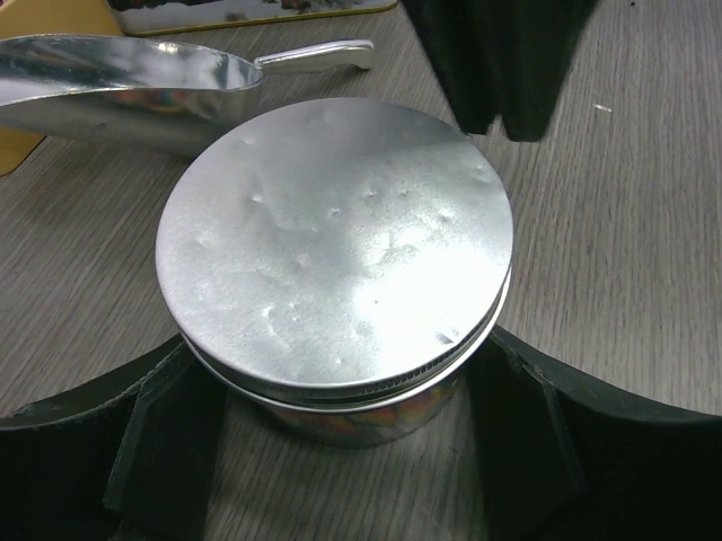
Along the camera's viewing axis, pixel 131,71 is 179 mm out.
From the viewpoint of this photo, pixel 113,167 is 203 mm away.
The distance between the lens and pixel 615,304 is 158 mm.
